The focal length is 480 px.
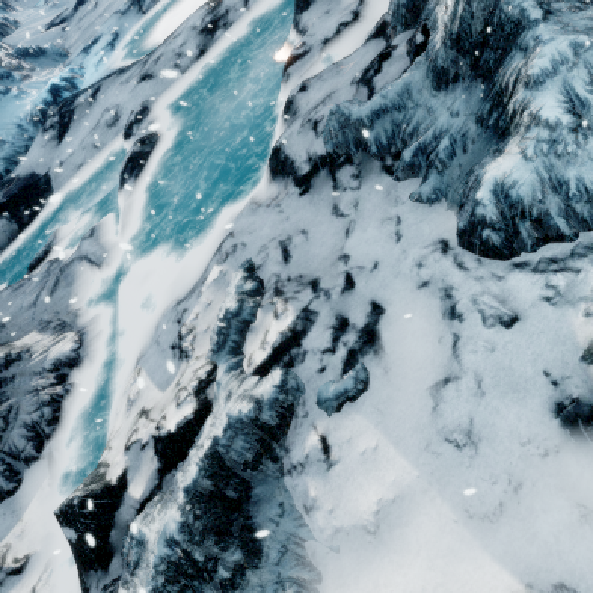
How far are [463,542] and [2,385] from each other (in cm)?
712

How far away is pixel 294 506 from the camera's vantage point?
391 cm

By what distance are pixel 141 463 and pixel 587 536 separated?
13.1 ft

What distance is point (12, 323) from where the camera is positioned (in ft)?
30.2

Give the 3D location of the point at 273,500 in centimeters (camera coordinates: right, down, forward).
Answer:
(-16, 168, 400)

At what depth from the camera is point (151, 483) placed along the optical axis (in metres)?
4.82

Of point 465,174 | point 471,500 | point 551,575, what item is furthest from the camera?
point 465,174

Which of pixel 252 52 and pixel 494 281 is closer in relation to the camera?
pixel 494 281

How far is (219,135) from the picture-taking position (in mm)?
9296

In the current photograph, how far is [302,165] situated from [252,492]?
3.77m

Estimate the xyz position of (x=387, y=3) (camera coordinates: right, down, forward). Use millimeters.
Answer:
(1430, -4494, 7329)

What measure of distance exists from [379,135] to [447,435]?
3.22m

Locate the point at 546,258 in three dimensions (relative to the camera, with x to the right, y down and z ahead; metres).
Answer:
(1.90, -0.28, 3.46)

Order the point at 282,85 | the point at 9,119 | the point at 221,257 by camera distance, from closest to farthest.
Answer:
the point at 221,257 → the point at 282,85 → the point at 9,119

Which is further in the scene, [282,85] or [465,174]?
[282,85]

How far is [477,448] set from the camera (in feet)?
10.5

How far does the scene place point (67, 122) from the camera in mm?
14067

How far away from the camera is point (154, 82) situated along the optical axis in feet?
39.2

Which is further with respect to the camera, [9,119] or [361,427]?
[9,119]

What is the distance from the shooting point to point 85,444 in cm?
675

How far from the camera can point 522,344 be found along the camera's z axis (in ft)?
10.8

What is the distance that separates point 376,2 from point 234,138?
10.6 feet

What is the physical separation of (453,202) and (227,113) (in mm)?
6477
